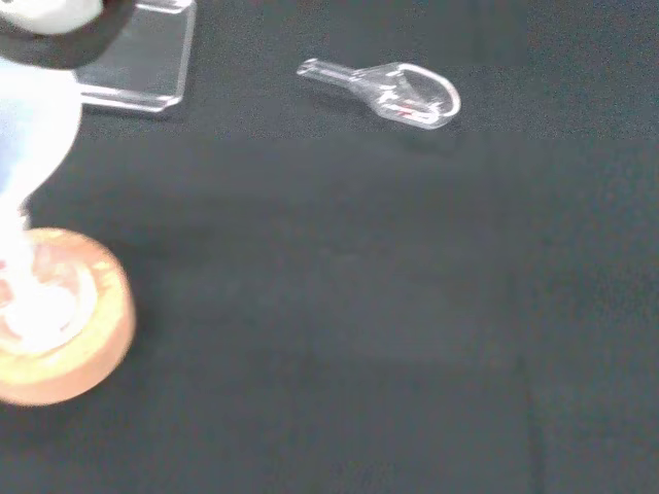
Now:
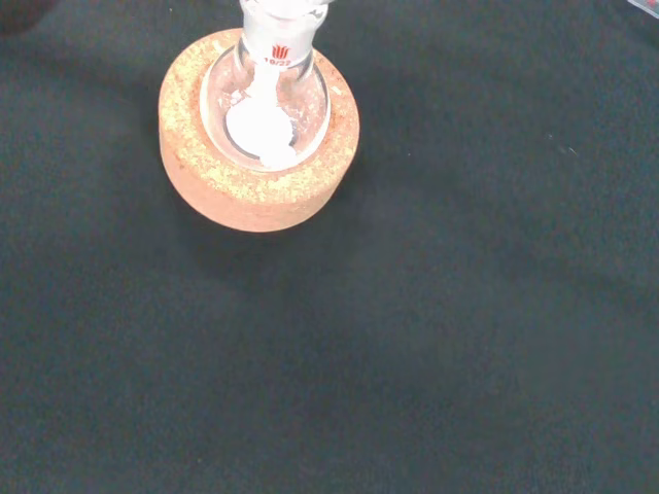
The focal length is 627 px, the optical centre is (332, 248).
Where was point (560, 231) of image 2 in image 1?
[343, 332]
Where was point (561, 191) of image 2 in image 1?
[341, 297]
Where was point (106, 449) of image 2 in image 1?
out of view
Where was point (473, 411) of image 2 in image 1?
out of view
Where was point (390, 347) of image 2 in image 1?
[189, 480]
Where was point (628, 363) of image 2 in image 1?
[420, 440]
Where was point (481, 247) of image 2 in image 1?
[270, 365]
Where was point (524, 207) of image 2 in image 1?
[308, 319]
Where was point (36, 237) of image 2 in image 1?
out of view
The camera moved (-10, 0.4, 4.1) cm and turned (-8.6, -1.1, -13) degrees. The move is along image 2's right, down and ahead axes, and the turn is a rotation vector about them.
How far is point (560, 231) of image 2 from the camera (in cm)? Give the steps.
In image 1: (343, 332)
Lens distortion: small
With the camera's turn undone = (343, 332) rotated by (8.6, 1.1, 13) degrees = (346, 240)
Parallax in x = 346 - 560 = -214 px
Pixels from centre = 346 - 332 = 14 px
Depth = (focal length × move right - pixels from centre × move ahead) / parallax = (627 × (-10) - 14 × 4.1) / (-214) = (-6270 - 57.4) / (-214) = -6327.4 / (-214) = 29.6 cm
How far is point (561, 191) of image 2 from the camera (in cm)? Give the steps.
In image 1: (341, 297)
Lens distortion: small
With the camera's turn undone = (341, 297) rotated by (8.6, 1.1, 13) degrees = (352, 206)
Parallax in x = 352 - 561 = -209 px
Pixels from centre = 352 - 332 = 20 px
Depth = (focal length × move right - pixels from centre × move ahead) / parallax = (627 × (-10) - 20 × 4.1) / (-209) = (-6270 - 82) / (-209) = -6352 / (-209) = 30.4 cm
